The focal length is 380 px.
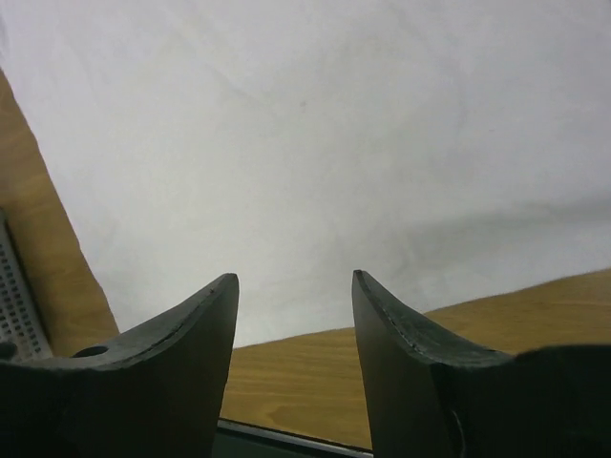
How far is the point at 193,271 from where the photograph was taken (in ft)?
1.149

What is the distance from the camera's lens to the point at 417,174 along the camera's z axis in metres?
0.226

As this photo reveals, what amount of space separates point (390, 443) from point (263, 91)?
238 mm

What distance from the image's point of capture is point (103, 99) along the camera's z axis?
35.2 cm

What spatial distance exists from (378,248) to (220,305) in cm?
15.6

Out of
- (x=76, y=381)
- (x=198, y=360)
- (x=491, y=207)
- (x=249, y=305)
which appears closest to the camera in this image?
(x=76, y=381)

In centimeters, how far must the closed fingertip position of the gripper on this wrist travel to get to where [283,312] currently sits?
16.6

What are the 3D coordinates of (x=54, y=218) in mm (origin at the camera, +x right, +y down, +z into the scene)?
(-308, -15, 455)

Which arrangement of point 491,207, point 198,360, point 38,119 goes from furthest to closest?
point 38,119
point 491,207
point 198,360

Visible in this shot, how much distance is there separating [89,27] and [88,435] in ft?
1.289

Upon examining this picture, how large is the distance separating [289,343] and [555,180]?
22.2cm

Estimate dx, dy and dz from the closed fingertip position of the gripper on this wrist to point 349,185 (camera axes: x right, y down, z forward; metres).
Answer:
(0.033, -0.050, 0.101)

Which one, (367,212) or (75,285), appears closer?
(367,212)

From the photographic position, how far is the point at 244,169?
0.290m

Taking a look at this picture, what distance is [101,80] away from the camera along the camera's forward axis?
34.7cm

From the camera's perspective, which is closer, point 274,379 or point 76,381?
point 76,381

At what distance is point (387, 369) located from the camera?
0.081 metres

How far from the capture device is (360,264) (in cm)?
26.1

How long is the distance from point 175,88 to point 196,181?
7.7 centimetres

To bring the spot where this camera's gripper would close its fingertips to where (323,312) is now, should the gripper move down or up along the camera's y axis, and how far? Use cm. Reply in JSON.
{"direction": "down", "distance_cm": 4.2}

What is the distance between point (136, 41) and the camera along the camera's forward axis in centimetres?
31.3

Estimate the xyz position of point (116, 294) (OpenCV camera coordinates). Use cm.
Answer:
(-21.7, 7.1, 42.7)

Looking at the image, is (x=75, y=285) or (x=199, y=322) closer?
(x=199, y=322)

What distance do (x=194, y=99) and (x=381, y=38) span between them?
0.510ft

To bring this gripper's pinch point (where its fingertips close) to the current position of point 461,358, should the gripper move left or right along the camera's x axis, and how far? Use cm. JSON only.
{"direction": "right", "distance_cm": 3.2}

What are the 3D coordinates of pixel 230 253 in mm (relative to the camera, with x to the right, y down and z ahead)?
(-65, 18, 321)

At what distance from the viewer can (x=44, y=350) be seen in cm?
54.6
